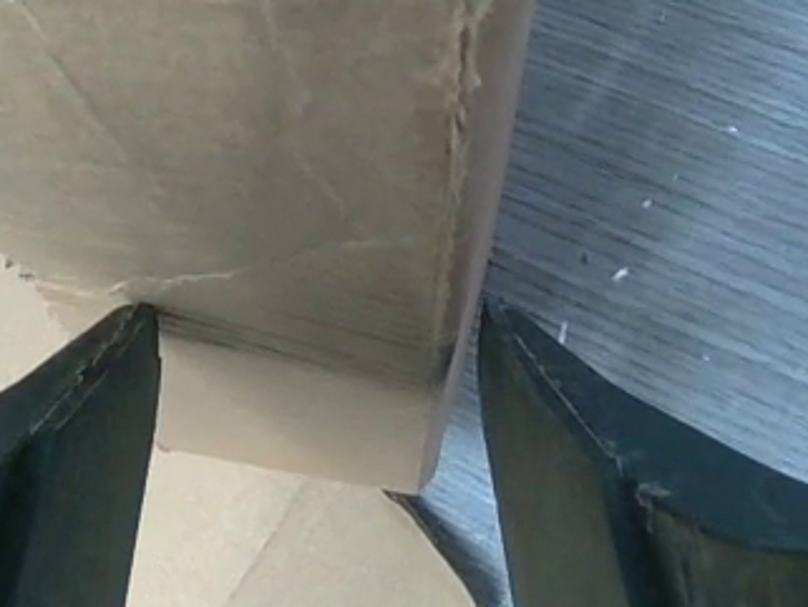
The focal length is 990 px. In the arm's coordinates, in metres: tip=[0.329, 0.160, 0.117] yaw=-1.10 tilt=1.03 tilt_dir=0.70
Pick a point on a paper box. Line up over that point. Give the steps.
Paper box: pixel (227, 192)
Going straight down, the gripper lands at: (309, 321)
Gap right in the image ≈ 0.006 m, after correcting for the viewing angle (in raw pixels, the point is left of the landing spot)
Gap up in the image ≈ 0.015 m
Image right, in the arm's axes = (cos(yaw), sin(yaw)) = (cos(-1.10), sin(-1.10)) = (0.454, -0.891)
Image up, in the arm's axes = (-sin(yaw), cos(yaw)) = (0.891, 0.454)
Move = gap right × image right + gap up × image up = 0.006 × (0.454, -0.891) + 0.015 × (0.891, 0.454) = (0.016, 0.001) m
Goal = tip + move = (0.329, 0.160) + (0.016, 0.001) = (0.345, 0.161) m
Length of the move = √(0.016² + 0.001²) = 0.016 m
Lined up before moving (within 0.02 m)? 0.016 < 0.02, so yes
